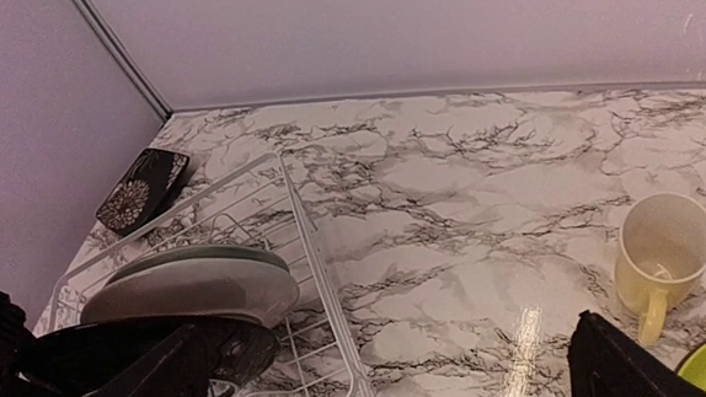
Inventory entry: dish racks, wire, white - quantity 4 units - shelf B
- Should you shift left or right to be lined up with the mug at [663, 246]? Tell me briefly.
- Looks like right.
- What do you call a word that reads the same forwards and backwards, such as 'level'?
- A palindrome
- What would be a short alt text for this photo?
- Dish rack and mug on a marble-patterned surface
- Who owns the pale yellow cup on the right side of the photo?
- I can't tell who owns it from the photo.
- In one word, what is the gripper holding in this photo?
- Nothing
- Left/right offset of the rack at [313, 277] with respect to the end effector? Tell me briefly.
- Something like 0.080 metres left.
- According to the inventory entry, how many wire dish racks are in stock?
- 4 units
